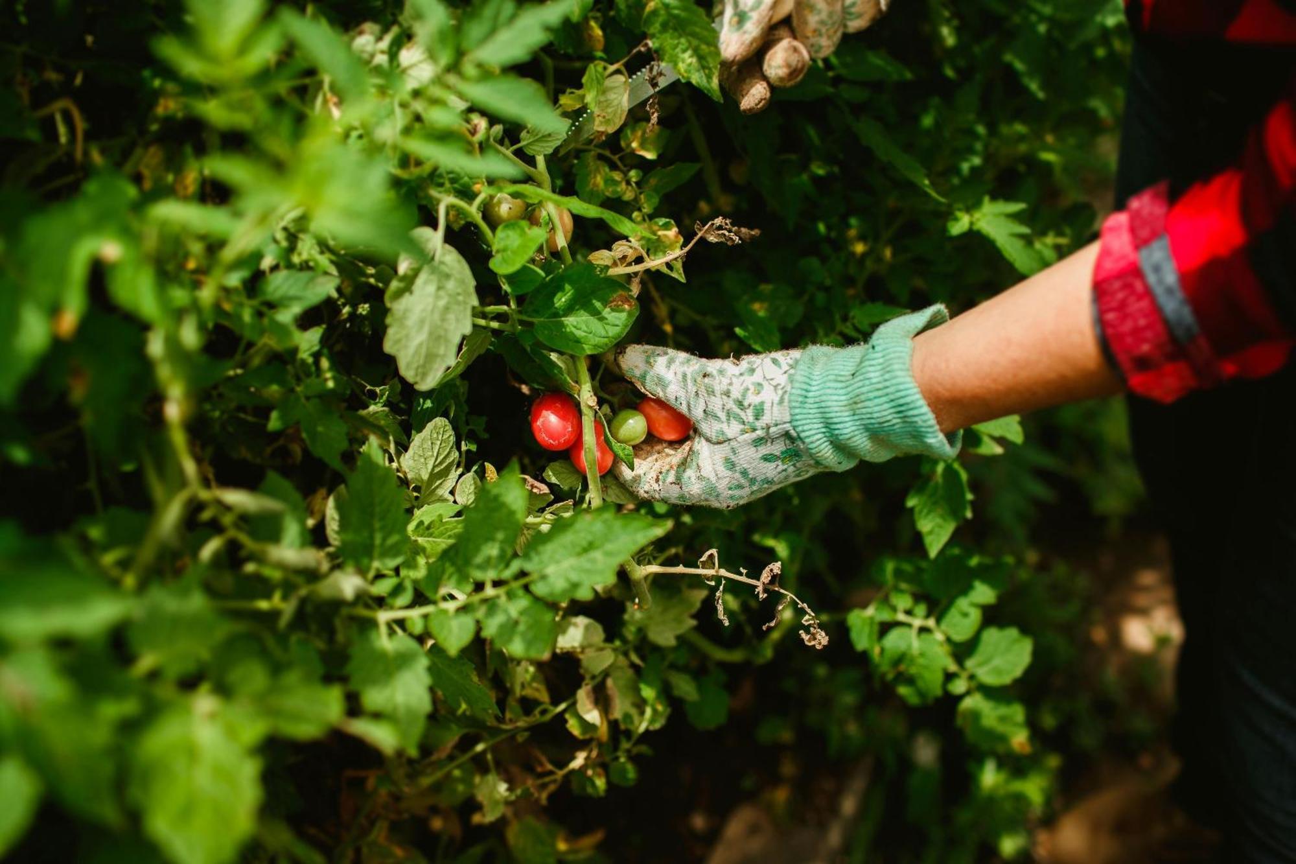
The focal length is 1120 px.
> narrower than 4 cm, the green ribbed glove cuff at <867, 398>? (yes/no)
no
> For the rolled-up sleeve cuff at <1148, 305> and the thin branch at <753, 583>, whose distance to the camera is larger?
That's the thin branch.
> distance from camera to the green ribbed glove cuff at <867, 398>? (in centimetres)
Its depth is about 71.9 cm.
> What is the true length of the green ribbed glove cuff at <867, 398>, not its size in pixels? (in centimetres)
Roughly 12.4 cm.
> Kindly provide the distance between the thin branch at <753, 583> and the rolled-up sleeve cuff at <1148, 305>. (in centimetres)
Best guess: 29.2 cm.
